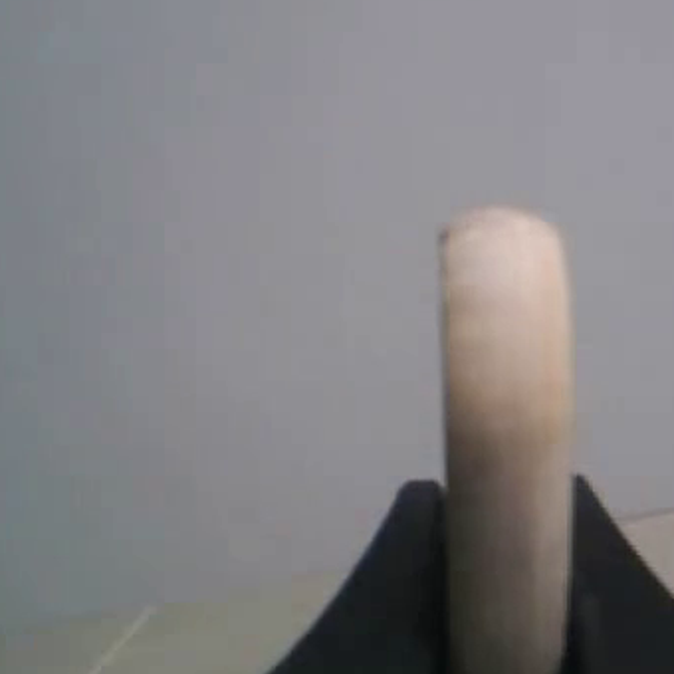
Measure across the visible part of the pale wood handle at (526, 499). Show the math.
Real size ≈ 1.0 cm
Opposite edges: (446, 501), (570, 499)
Apparent size = sqrt((570 - 446)^2 + (501 - 499)^2) = 124 px
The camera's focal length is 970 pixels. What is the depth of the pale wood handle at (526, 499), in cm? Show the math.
Depth = focal length * real size / apparent size = 970 * 1.0 / 124 = 7.8 cm
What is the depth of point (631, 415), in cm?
59.9
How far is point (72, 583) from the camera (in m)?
0.90
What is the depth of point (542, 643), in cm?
8.2
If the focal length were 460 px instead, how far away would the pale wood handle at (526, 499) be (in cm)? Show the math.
Depth = focal length * real size / apparent size = 460 * 1.0 / 124 = 3.7 cm
